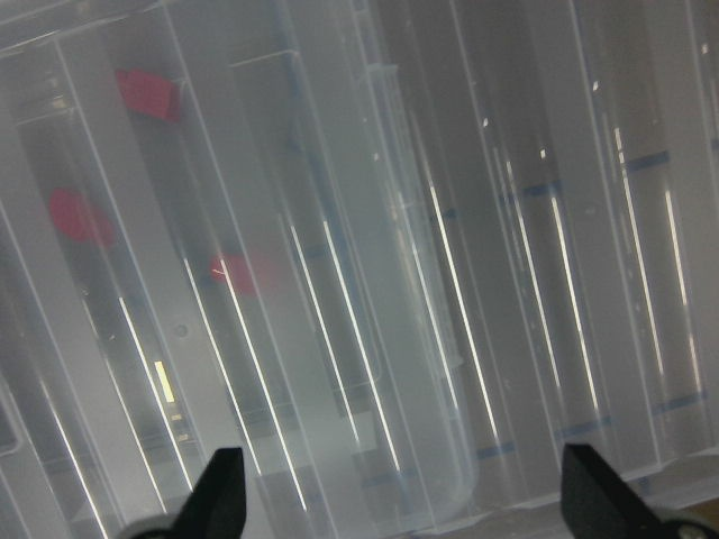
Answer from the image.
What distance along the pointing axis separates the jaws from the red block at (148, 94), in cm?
The axial distance from the jaws to the red block at (148, 94) is 13.5 cm.

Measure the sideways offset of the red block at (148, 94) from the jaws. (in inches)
The lateral move that lines the hand up with the red block at (148, 94) is 5.0 in left.

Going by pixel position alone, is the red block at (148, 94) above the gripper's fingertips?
Yes.

